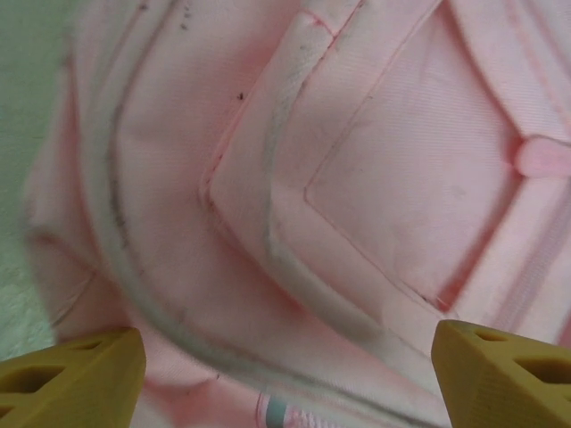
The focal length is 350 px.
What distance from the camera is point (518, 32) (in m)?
0.134

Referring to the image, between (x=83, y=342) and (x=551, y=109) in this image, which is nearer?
(x=83, y=342)

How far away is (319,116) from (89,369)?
0.098 m

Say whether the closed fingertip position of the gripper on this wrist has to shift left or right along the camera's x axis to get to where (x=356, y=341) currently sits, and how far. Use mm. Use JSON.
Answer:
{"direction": "right", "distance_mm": 24}

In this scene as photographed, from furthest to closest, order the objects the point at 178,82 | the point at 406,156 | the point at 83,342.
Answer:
the point at 406,156, the point at 178,82, the point at 83,342

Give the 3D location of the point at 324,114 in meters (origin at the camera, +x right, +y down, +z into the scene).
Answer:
(0.015, -0.034, 0.121)

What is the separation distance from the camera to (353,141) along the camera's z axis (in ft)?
0.424

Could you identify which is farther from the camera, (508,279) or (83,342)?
(508,279)

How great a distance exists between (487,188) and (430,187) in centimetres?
2.8

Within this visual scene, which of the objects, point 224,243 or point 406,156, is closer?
point 224,243

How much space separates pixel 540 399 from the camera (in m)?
0.057

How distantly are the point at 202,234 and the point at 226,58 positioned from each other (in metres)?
0.060

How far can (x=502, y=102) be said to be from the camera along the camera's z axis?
0.457 ft

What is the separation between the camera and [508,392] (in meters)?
0.064

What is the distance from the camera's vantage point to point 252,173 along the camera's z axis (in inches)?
4.33

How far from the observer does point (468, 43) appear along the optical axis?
0.433 feet

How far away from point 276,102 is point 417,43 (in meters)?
0.063

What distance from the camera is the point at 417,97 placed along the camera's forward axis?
135mm

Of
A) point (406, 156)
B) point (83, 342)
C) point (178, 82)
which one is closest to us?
point (83, 342)

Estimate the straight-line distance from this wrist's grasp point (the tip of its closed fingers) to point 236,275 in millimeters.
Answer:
28

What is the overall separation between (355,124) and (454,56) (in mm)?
51

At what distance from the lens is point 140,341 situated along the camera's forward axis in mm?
93

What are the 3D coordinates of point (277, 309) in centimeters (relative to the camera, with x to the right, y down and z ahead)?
(-0.1, 3.3, 11.6)

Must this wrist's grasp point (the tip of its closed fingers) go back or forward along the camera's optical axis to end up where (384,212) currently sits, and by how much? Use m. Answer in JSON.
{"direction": "forward", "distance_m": 0.040}

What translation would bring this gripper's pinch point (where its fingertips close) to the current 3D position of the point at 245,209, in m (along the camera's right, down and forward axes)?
(-0.012, -0.035, 0.016)

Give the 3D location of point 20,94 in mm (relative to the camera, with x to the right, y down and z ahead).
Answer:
(-98, -44, 129)
